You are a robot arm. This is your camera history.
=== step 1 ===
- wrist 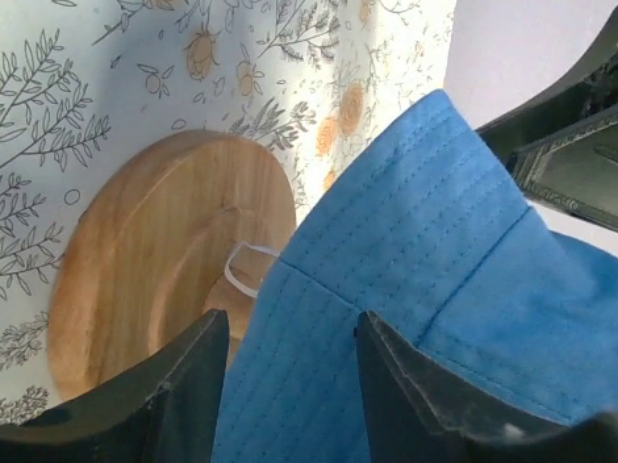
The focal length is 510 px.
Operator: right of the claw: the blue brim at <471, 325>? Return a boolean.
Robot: true
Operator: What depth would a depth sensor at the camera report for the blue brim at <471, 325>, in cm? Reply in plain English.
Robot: From the lens, the blue brim at <471, 325> is about 14.8 centimetres away.
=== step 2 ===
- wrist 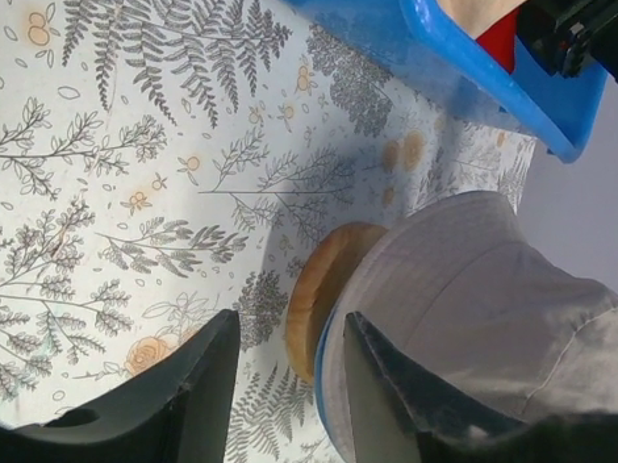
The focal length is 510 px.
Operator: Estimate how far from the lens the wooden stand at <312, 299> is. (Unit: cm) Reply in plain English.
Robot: Looking through the camera, the wooden stand at <312, 299> is about 39.9 centimetres away.
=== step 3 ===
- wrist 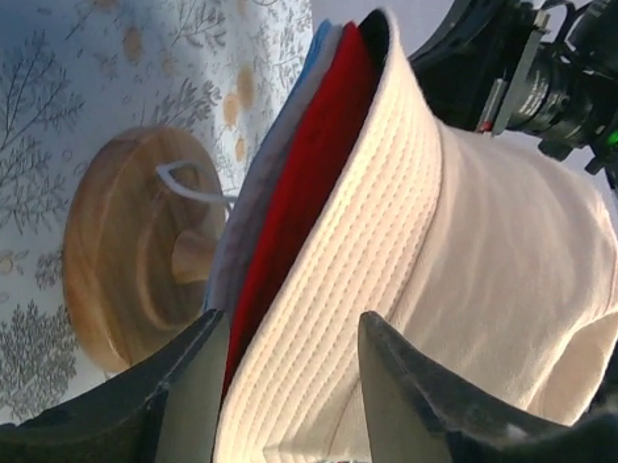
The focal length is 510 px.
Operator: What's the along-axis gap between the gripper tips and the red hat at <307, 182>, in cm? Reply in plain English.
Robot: For the fingertips to be even with the red hat at <307, 182>, the arm must advance 5.3 centimetres.
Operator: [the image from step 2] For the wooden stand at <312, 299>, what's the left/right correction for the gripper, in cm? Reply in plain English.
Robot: The left-right offset of the wooden stand at <312, 299> with respect to the end effector is 1.2 centimetres to the right.
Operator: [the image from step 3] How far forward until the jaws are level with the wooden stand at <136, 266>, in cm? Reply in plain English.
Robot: Along the tool axis, the wooden stand at <136, 266> sits beyond the tool tip by 8.8 centimetres.
